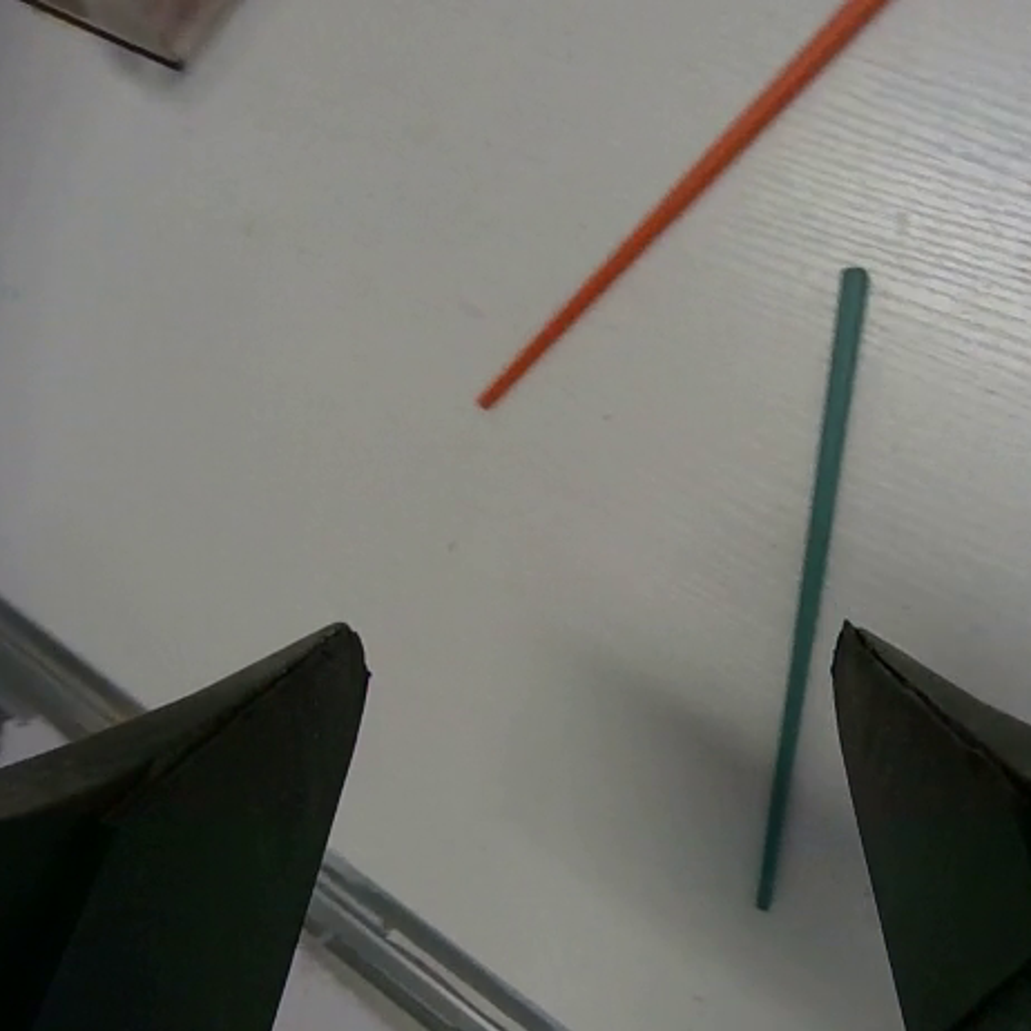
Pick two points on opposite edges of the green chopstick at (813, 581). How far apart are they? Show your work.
Physical size ≈ 18.8 cm
Edges: (769, 906), (857, 269)
Apparent size = √((857 - 769)² + (906 - 269)²) = 643 px
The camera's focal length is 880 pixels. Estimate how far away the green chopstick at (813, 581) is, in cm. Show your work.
Depth = focal length · physical size / apparent size = 880 · 18.8 / 643 = 25.7 cm
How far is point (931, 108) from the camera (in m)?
0.227
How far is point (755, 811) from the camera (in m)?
0.265
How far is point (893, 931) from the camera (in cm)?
11.6
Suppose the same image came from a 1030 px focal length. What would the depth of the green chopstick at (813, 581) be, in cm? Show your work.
Depth = focal length · physical size / apparent size = 1030 · 18.8 / 643 = 30.1 cm
